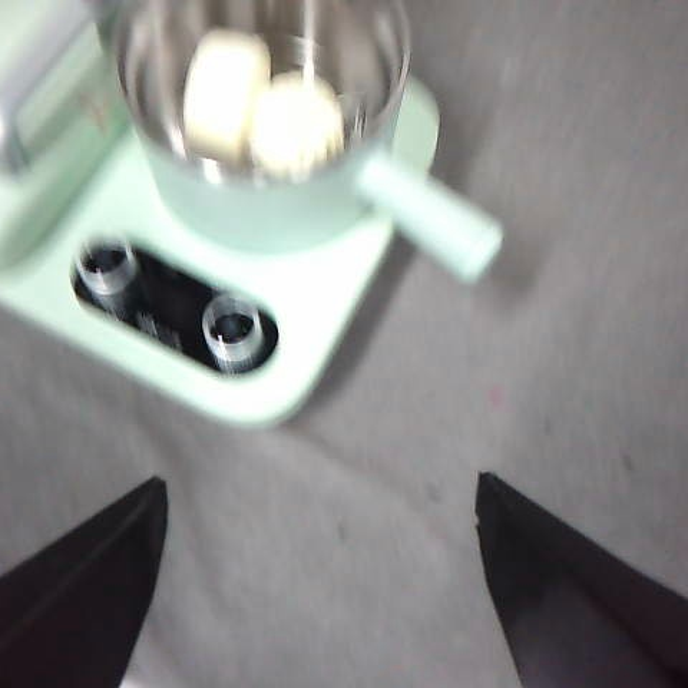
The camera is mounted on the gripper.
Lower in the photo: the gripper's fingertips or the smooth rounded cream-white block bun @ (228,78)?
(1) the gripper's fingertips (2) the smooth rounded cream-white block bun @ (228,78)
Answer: (1) the gripper's fingertips
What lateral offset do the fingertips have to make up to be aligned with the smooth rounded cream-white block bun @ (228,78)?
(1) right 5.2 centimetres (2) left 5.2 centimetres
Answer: (2) left 5.2 centimetres
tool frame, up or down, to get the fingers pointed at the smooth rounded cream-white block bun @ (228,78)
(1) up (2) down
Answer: (1) up
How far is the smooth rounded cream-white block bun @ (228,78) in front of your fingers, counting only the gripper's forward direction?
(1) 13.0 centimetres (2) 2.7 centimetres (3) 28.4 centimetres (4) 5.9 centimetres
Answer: (3) 28.4 centimetres
